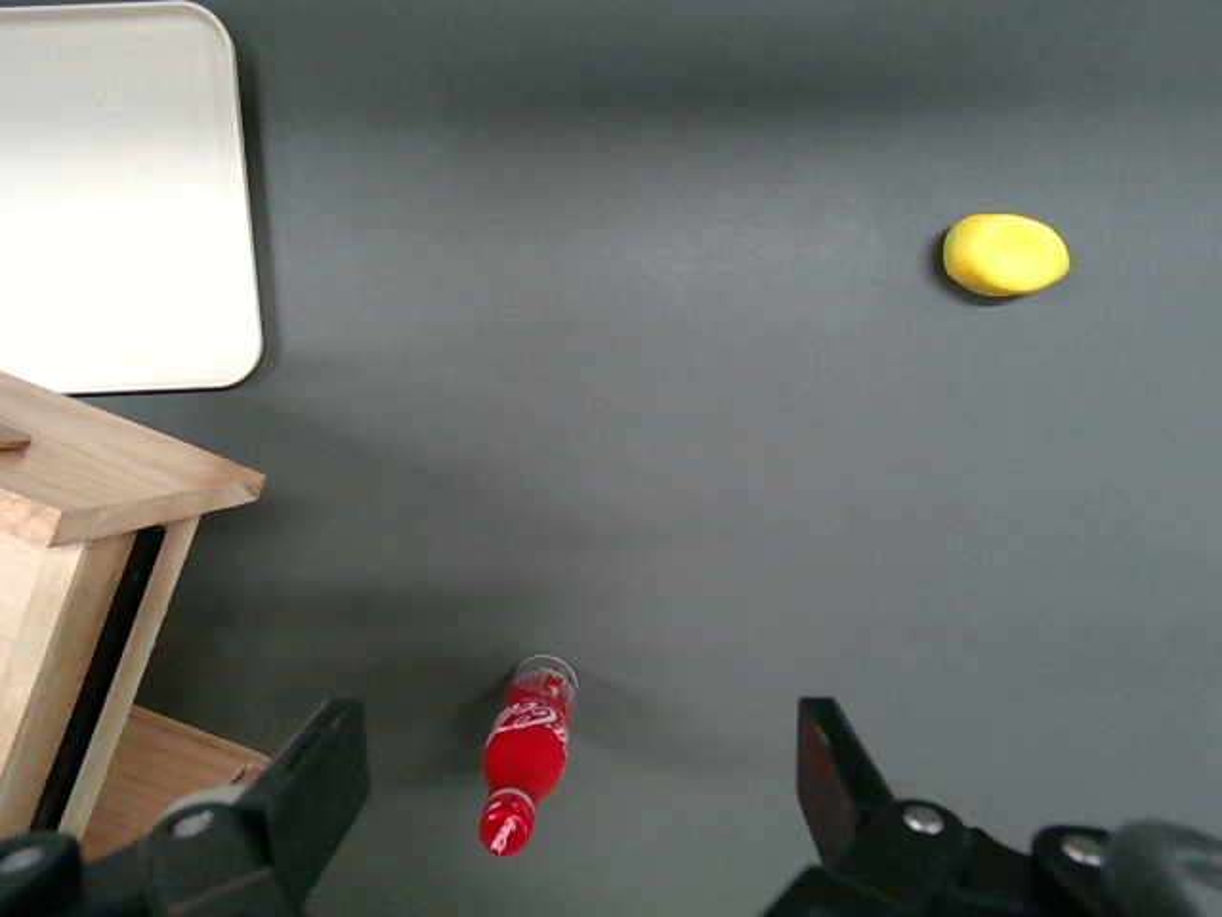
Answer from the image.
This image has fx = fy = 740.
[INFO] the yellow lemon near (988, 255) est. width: 0.054 meters
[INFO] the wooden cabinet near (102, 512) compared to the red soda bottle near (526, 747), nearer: the wooden cabinet
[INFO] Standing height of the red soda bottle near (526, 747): 0.187 meters
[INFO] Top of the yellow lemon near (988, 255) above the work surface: 0.043 meters
